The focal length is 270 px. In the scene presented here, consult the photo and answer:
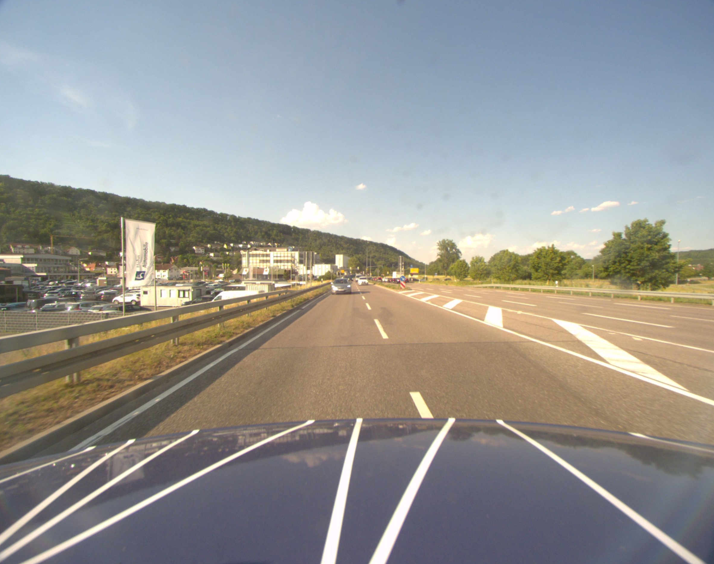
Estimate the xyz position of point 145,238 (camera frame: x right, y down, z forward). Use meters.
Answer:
(-12.89, -2.64, 16.73)

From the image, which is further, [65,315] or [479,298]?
[65,315]

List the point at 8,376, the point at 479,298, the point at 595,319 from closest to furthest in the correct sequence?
the point at 8,376
the point at 595,319
the point at 479,298

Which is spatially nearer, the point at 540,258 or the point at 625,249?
the point at 625,249

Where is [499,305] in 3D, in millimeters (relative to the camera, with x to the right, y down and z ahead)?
(6294, 1046, 11984)

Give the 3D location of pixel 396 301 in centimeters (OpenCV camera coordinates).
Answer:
(205, 103, 1406)

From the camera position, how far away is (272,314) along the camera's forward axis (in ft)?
36.5

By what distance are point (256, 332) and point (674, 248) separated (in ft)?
147

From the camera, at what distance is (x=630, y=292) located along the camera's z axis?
21194 mm

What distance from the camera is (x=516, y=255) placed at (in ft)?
203

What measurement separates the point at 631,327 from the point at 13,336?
101 feet

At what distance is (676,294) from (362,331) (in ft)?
79.8

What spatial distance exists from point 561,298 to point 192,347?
19.7 metres

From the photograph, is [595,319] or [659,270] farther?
[659,270]

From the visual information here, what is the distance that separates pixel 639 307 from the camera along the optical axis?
1253 centimetres

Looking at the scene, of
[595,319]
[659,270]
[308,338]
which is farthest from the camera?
[659,270]

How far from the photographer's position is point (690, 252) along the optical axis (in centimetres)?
2967

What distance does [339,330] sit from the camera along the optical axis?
8168 mm

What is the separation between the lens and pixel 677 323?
807 cm

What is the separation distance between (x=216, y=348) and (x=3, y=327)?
27.5m

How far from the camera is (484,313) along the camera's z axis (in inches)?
386

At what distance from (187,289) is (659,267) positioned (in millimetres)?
57382

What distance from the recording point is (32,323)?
20351 millimetres
